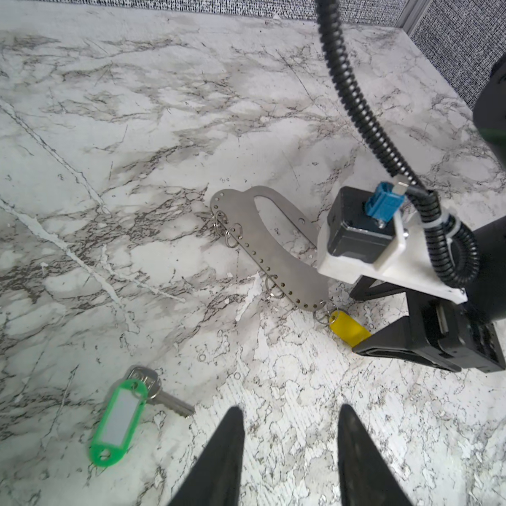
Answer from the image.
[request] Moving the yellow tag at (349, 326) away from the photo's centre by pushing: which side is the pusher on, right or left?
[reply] left
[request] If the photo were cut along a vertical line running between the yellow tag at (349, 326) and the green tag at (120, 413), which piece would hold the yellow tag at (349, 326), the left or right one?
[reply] right
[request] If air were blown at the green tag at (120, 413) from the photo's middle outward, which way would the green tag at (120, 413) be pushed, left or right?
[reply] left
